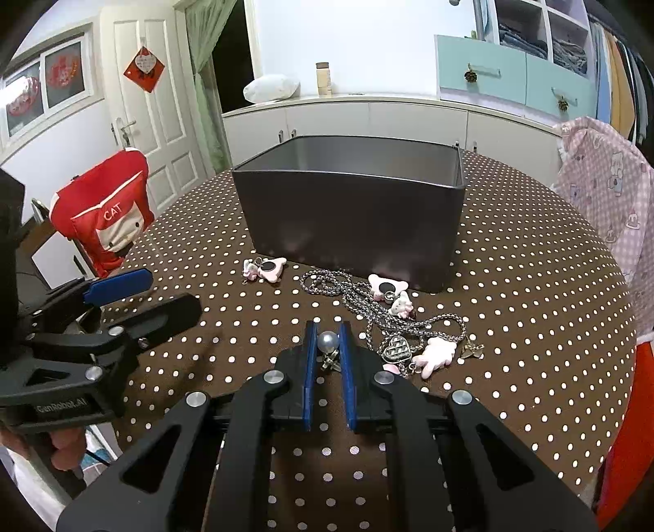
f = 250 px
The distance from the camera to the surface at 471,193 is 24 cm.
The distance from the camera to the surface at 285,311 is 14 cm.
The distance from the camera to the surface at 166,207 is 165 cm.
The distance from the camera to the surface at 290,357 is 9 cm.
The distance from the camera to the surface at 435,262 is 13 cm.
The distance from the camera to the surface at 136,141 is 121 cm.
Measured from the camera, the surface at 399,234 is 13 cm away.
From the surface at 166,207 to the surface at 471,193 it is 202 cm.
